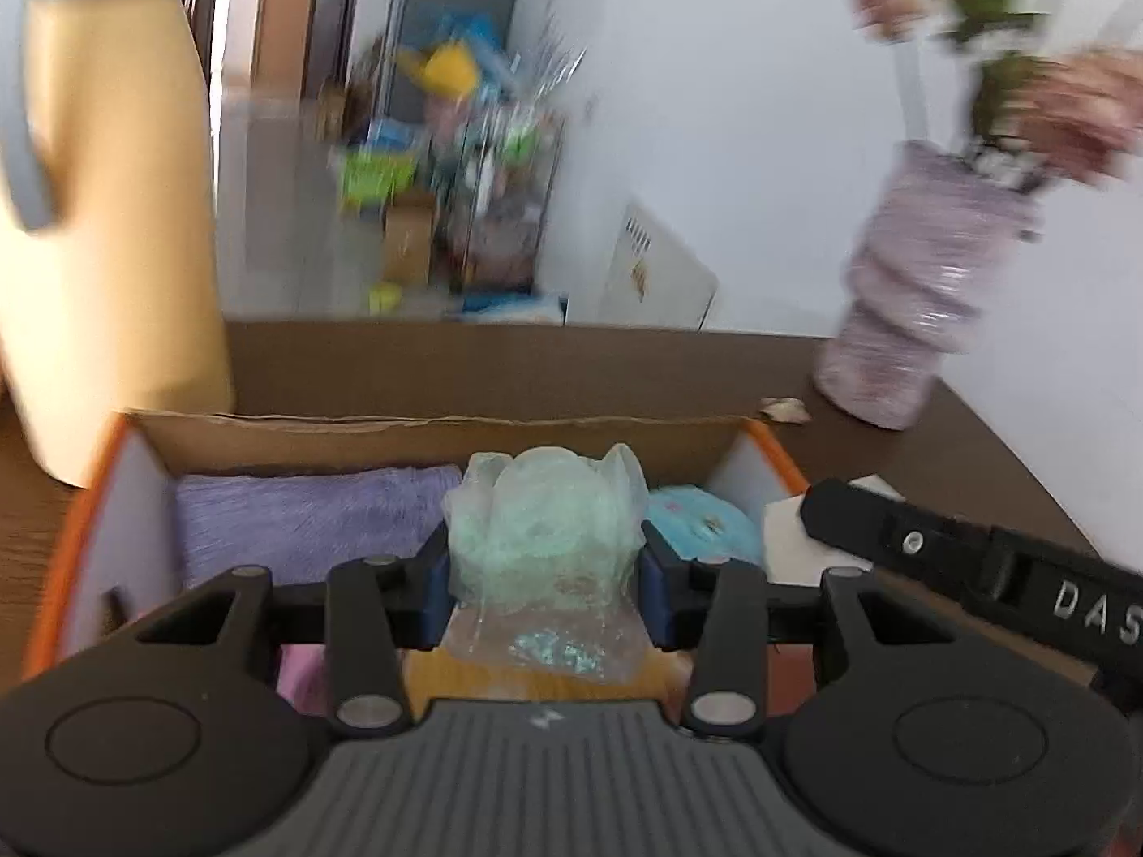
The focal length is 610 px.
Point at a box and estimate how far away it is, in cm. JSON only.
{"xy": [411, 213], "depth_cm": 191.5}
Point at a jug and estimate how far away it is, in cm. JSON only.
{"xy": [91, 129], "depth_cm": 17.6}
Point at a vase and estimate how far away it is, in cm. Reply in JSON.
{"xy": [943, 228], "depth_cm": 38.6}
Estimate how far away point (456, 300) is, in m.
2.019
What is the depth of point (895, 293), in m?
0.430
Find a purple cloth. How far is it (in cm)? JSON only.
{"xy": [294, 524], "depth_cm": 24.1}
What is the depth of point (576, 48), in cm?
174.3
